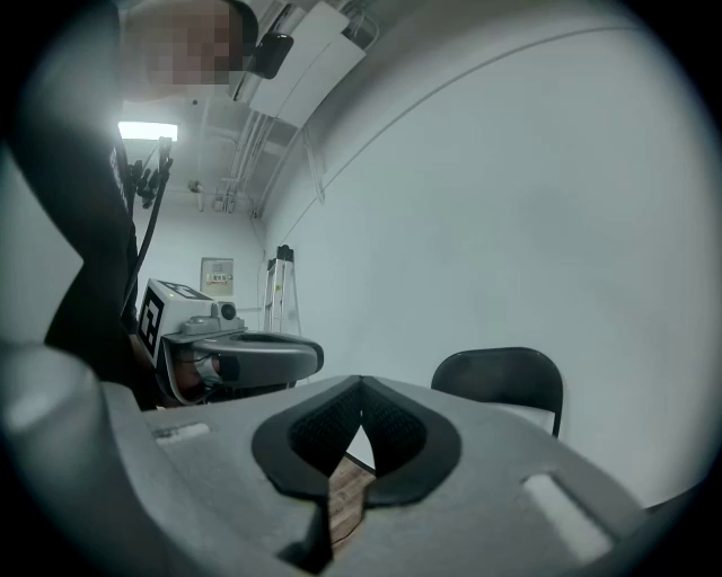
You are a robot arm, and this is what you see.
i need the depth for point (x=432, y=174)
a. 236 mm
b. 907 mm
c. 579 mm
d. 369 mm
c
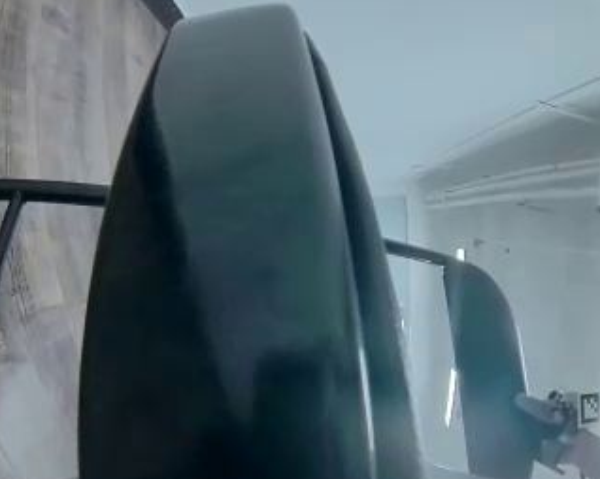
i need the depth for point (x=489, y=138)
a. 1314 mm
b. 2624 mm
b
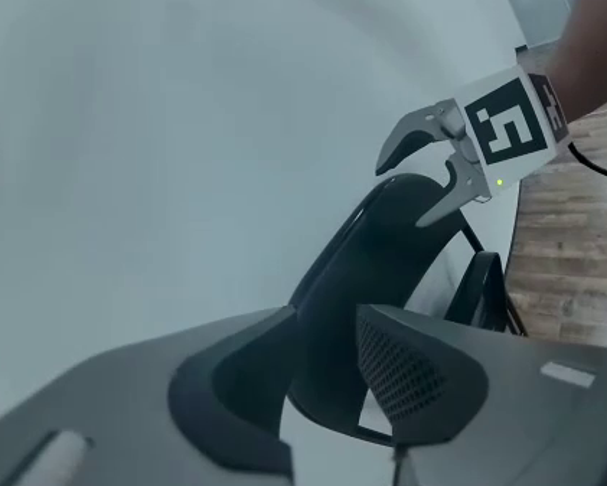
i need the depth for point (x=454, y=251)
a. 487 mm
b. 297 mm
a
